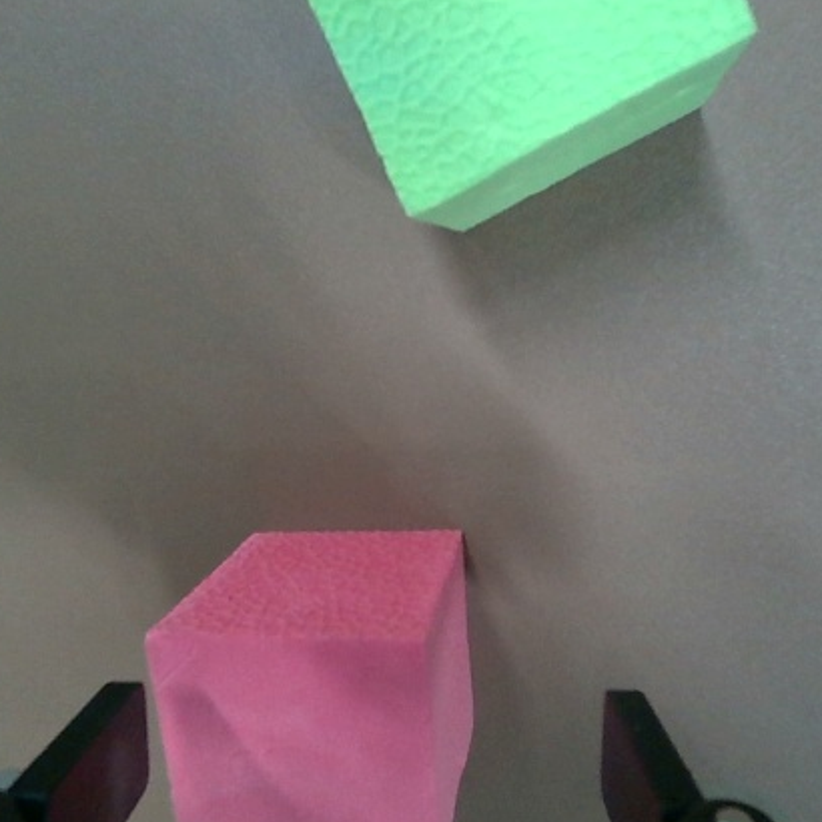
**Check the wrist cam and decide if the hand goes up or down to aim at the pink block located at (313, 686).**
up

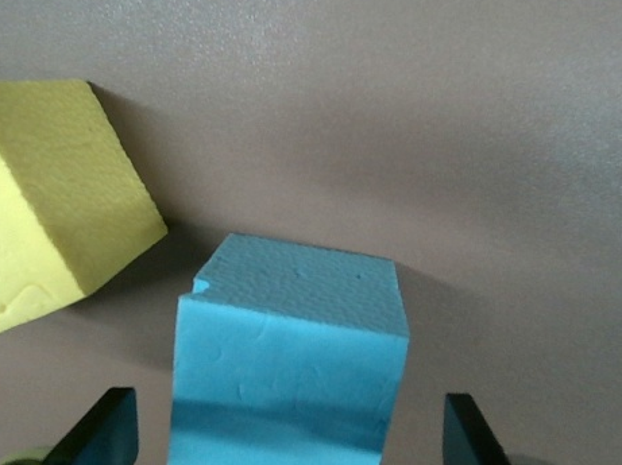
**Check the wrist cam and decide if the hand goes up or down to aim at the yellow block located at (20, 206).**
up

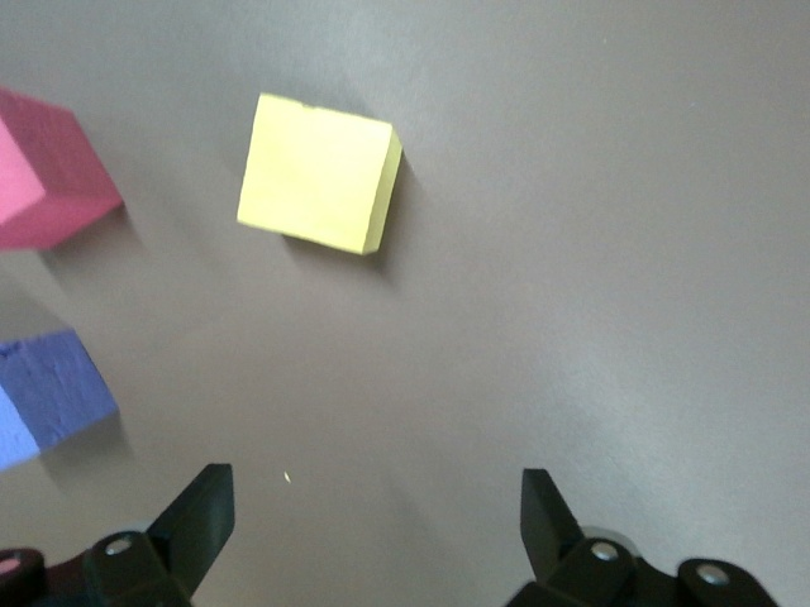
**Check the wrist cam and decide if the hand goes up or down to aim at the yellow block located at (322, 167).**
up

